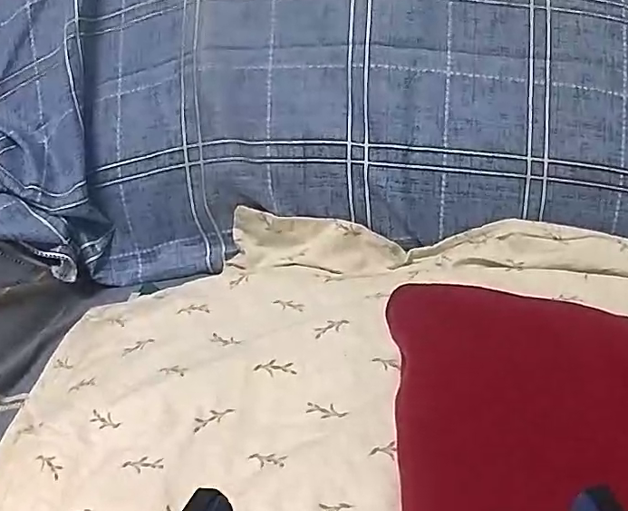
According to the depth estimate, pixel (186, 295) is forty-three centimetres from the camera.
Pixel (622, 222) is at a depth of forty-four centimetres.
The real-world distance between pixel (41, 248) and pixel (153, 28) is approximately twenty-two centimetres.
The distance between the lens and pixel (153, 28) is forty-eight centimetres.
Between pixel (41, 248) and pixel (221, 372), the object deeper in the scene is pixel (41, 248).
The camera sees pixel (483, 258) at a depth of forty-four centimetres.
